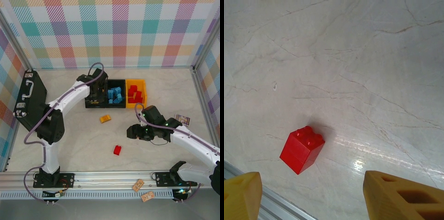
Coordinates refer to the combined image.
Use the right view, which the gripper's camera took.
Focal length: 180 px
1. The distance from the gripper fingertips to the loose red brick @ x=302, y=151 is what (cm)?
10.4 cm.
